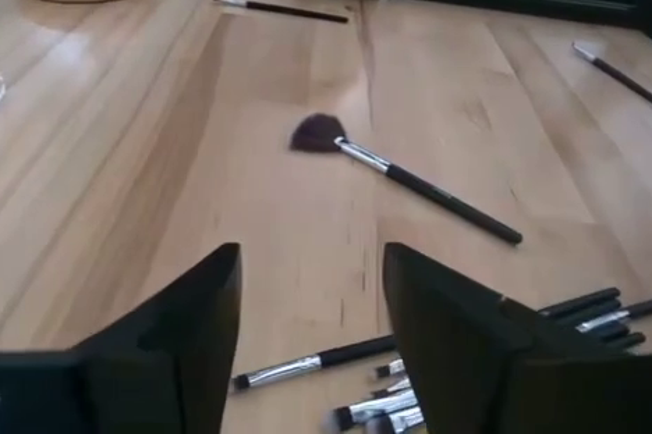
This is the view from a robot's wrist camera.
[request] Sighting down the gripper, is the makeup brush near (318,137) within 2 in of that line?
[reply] Yes.
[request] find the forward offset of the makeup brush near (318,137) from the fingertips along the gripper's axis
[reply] About 20.0 cm.
